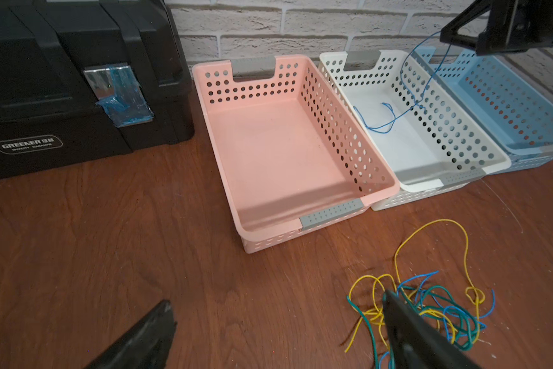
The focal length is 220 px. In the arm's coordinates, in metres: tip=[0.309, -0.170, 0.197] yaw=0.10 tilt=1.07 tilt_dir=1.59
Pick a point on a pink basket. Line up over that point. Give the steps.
Pink basket: at (305, 173)
Where the gripper would land: (258, 324)
Offset right in the picture ≈ 0.066 m
Offset up in the picture ≈ 0.199 m
Picture right, in the arm's axes = (cos(yaw), sin(yaw)) = (cos(0.10), sin(0.10)) = (0.995, 0.100)
Picture up, in the arm's axes = (-sin(yaw), cos(yaw)) = (-0.100, 0.995)
Move = offset right * picture right + offset up * picture up = 0.066 * (0.995, 0.100) + 0.199 * (-0.100, 0.995) = (0.046, 0.205) m
Goal = tip + move = (0.309, -0.170) + (0.046, 0.205) = (0.355, 0.035) m
Distance to move = sqrt(0.046^2 + 0.205^2) = 0.210 m
Already lined up (within 0.02 m)? 0.210 >= 0.02, so no
